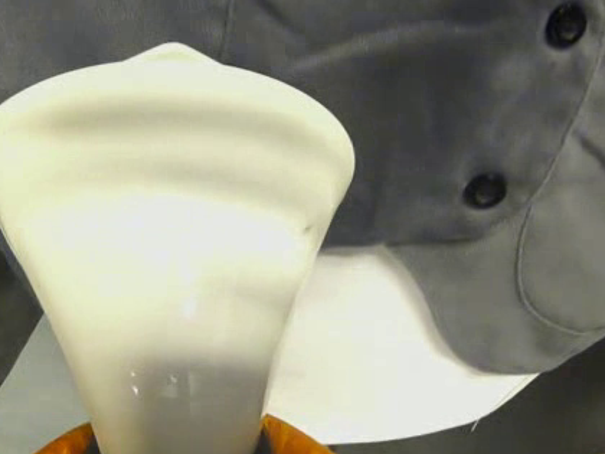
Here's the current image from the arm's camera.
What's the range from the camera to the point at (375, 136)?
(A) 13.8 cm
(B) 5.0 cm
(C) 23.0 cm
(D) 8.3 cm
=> A
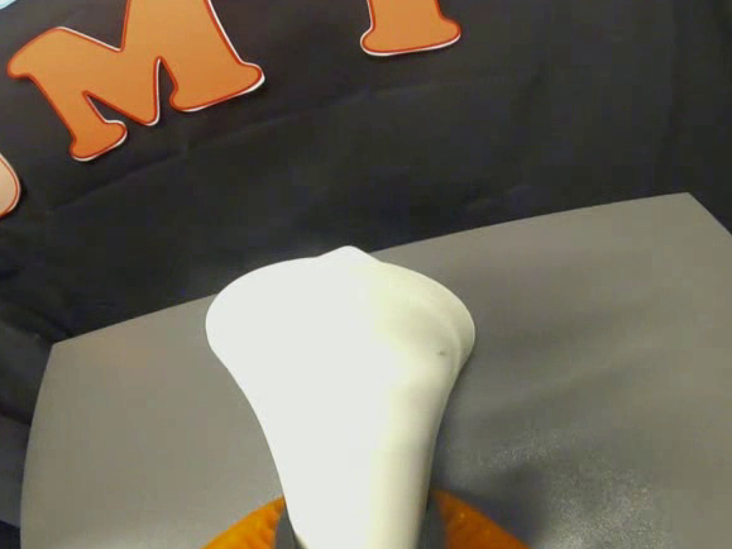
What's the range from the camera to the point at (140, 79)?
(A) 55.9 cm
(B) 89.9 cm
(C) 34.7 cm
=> A
